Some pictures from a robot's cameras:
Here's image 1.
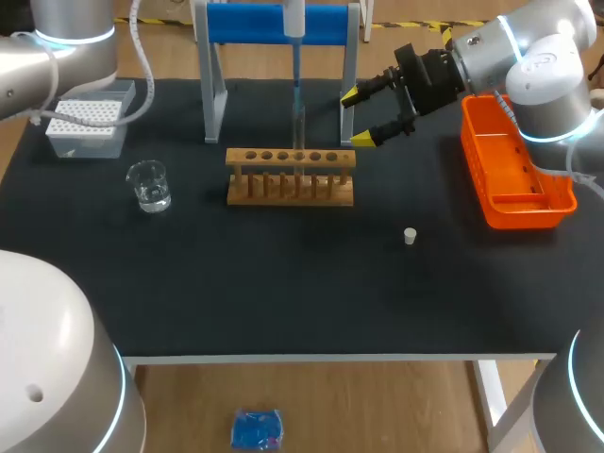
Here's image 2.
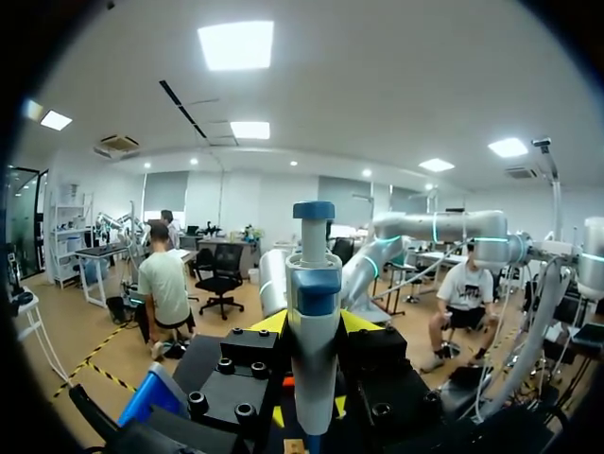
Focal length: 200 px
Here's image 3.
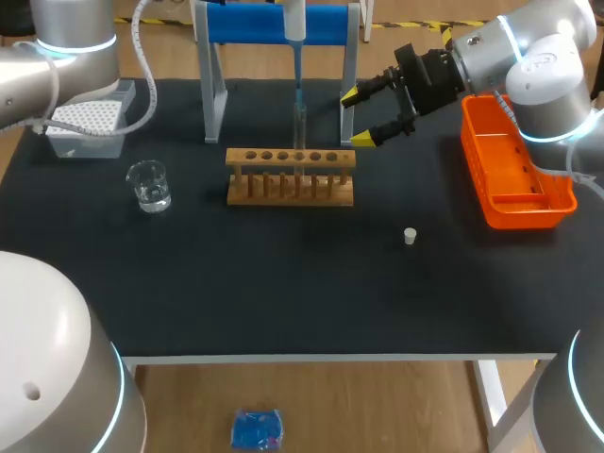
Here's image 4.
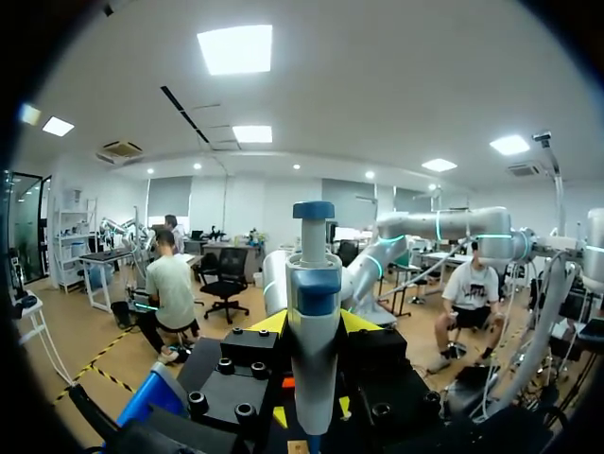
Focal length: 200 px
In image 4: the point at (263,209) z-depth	5.26 meters
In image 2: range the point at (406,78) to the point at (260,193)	4.45 meters
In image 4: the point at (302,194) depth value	5.46 meters
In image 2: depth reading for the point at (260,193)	5.23 meters
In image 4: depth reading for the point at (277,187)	5.34 meters
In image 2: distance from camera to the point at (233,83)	1.61 meters
